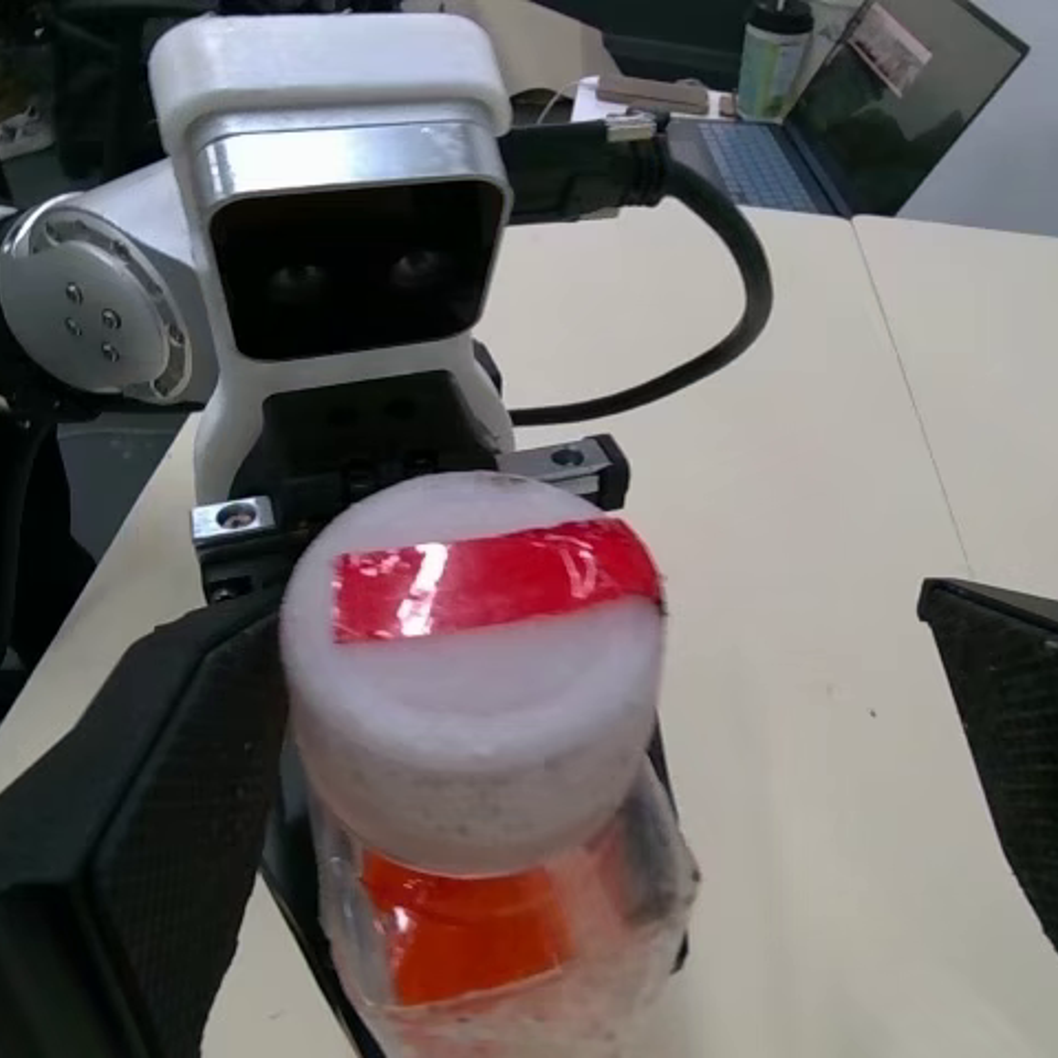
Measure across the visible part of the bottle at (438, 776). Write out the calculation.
Physical size ~ 3.6 cm
Edges: (311, 793), (644, 750)
Apparent size = sqrt((644 - 311)**2 + (793 - 750)**2) = 336 px
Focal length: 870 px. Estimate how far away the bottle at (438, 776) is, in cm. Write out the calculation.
Depth = focal length * physical size / apparent size = 870 * 3.6 / 336 = 9.3 cm
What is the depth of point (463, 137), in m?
0.110
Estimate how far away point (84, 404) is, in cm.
28.3
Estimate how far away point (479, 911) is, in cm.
10.3
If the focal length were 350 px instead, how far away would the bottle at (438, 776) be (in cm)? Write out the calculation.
Depth = focal length * physical size / apparent size = 350 * 3.6 / 336 = 3.8 cm
